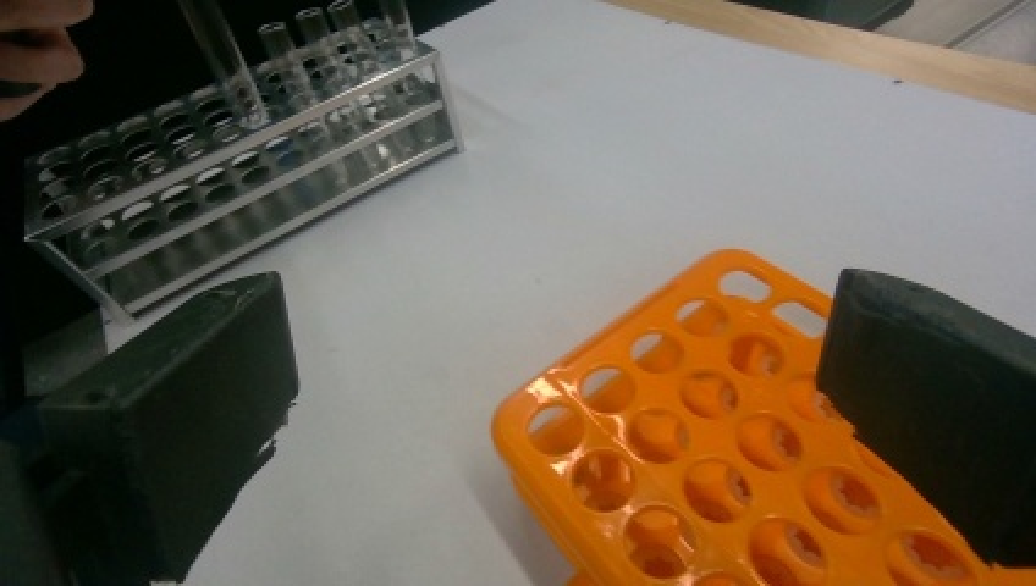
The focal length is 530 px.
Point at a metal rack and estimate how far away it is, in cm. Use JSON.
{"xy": [375, 128], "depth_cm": 34.1}
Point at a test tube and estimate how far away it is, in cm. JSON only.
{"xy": [250, 103], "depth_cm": 31.7}
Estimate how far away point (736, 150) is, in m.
0.331
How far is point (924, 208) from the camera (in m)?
0.272
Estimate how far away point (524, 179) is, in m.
0.347
